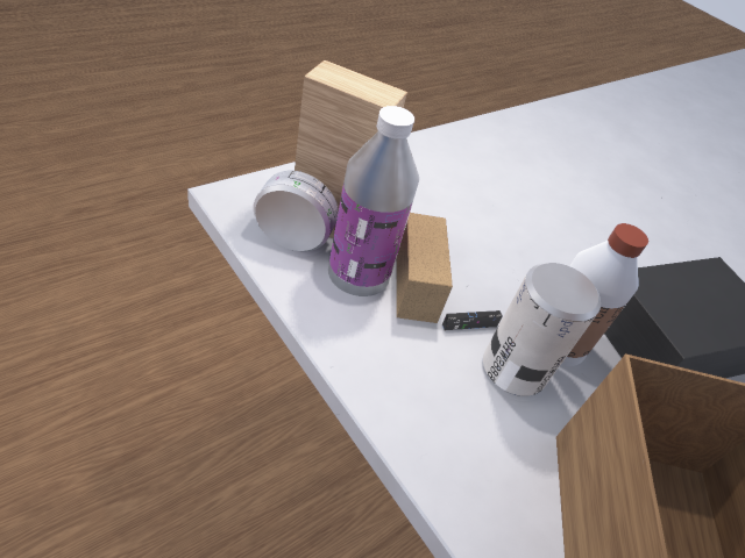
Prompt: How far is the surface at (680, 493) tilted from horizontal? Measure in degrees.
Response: roughly 0°

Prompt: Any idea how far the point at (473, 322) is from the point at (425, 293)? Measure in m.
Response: roughly 0.07 metres

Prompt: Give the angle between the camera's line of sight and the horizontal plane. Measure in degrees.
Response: roughly 45°

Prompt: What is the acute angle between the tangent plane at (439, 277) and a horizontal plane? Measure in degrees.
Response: roughly 1°

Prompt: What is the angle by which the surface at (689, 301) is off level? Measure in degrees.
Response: roughly 0°

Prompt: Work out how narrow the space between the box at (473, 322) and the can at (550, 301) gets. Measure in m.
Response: roughly 0.02 metres

